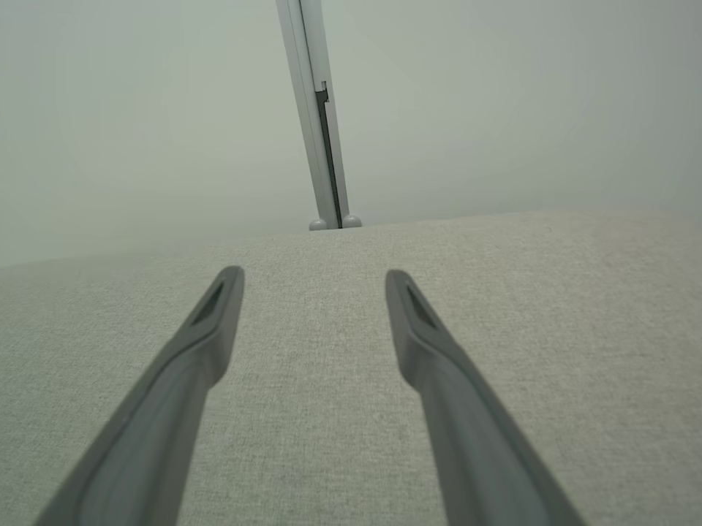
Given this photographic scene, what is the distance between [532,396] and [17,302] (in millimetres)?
534

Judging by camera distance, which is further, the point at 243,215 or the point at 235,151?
the point at 243,215

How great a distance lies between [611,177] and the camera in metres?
0.644

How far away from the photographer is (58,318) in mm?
339

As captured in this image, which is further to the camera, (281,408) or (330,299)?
(330,299)

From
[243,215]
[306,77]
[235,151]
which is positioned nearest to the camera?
[306,77]

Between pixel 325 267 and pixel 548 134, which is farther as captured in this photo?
pixel 548 134

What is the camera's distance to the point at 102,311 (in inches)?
13.34

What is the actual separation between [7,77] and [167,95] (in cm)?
34.2

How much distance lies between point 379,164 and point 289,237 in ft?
1.003

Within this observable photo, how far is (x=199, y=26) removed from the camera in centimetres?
56.2

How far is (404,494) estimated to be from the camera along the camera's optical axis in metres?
0.179

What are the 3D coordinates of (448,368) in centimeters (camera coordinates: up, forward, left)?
(-2.1, 7.5, -2.0)

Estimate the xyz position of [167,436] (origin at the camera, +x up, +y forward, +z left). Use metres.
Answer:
(-0.030, 0.059, 0.031)

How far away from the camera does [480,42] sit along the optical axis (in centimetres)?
55.3

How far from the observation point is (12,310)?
371mm

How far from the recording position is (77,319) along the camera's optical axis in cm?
33.4

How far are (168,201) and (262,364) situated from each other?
62.3 centimetres

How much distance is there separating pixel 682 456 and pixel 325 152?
0.621 m

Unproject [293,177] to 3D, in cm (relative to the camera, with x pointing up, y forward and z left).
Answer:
(16.9, 69.1, 11.2)

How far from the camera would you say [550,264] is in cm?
32.2

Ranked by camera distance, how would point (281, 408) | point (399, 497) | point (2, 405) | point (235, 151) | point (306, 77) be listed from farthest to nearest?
point (235, 151)
point (306, 77)
point (2, 405)
point (281, 408)
point (399, 497)

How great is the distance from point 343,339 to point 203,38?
582mm
